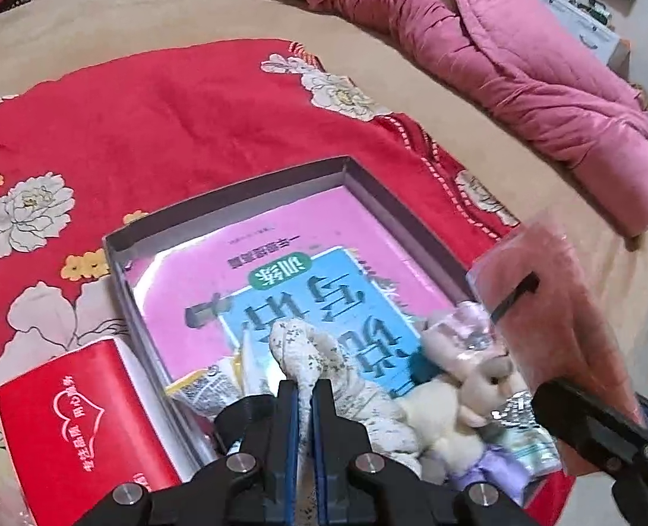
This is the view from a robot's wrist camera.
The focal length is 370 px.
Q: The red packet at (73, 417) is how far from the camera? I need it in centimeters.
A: 10.8 centimeters.
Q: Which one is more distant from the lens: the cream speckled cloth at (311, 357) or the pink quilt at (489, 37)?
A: The pink quilt.
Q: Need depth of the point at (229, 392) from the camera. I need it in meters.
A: 0.178 meters.
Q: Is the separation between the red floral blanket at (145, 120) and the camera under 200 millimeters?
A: Nope.
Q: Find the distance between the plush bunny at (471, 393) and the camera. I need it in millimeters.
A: 184 millimeters.
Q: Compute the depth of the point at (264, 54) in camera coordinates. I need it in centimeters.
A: 49.6 centimeters.
